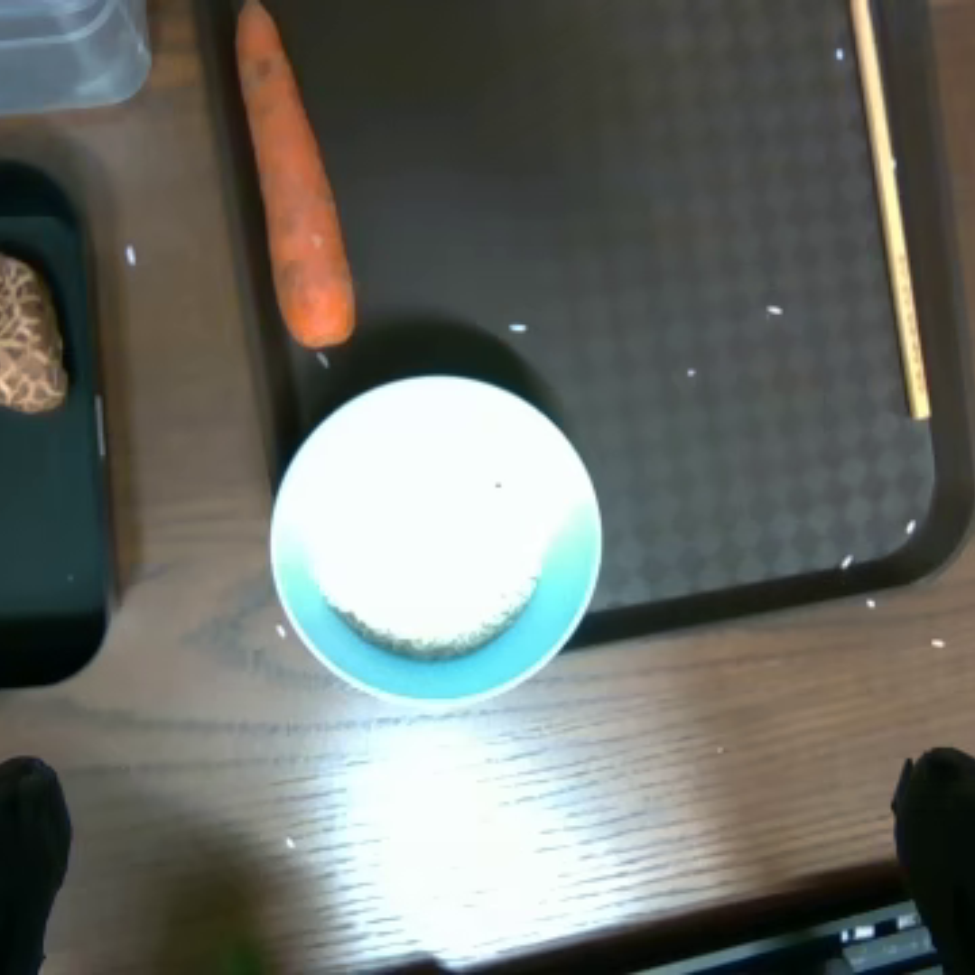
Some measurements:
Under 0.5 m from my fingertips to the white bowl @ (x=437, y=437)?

Yes

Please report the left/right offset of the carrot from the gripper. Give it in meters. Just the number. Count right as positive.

-0.064

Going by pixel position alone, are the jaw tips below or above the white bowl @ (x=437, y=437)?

Below

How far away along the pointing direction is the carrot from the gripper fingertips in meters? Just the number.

0.260

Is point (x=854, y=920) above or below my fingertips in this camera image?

Below

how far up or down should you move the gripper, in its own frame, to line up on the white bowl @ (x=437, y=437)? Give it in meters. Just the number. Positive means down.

0.062

